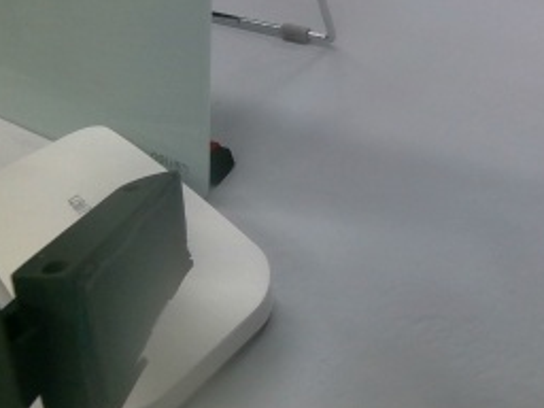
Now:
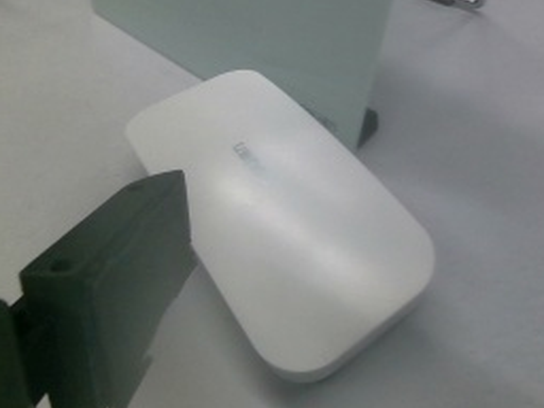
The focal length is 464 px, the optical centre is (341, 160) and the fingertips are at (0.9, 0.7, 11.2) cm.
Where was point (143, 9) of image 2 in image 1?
out of view
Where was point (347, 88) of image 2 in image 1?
[188, 127]
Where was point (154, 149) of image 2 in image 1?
out of view
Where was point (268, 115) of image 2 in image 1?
[109, 165]
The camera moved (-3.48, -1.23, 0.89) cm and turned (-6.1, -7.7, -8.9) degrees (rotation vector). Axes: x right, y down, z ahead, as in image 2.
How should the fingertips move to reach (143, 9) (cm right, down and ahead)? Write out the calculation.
Match in image 1: out of view, so can't triangulate
Depth: about 25.5 cm
Right of the camera: about -11.0 cm
Down from the camera: about -8.4 cm
Offset = (right, down, depth) - fingertips = (-11.0, -8.4, 25.5) - (0.9, 0.7, 11.2) = (-11.9, -9.1, 14.3) cm
Would the fingertips close on that exact spot? no
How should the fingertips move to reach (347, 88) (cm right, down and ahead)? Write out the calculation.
Match in image 1: (188, 127)
Lens distortion: small
Without the rotation = (188, 127) rotated by (6.1, 7.7, 8.9) degrees = (263, 61)
Disparity in x = 263 - 347 = -84 px
Pixels from centre = 263 - 341 = -78 px
Depth = (focal length * move right - pixels from centre * move ahead) / disparity = (464 * (-3.48) - (-78) * 0.89) / (-84) = (-1614.72 - (-69.42)) / (-84) = -1545.3 / (-84) = 18.4 cm
Right of the camera = (x - centre x) * depth / focal length = (347 - 341) * 18.4 / 464 = 0.2 cm
Down from the camera = (y - centre y) * depth / focal length = (88 - 160) * 18.4 / 464 = -2.9 cm
Offset = (right, down, depth) - fingertips = (0.2, -2.9, 18.4) - (0.9, 0.7, 11.2) = (-0.7, -3.6, 7.2) cm
Would the fingertips close on that exact spot? no
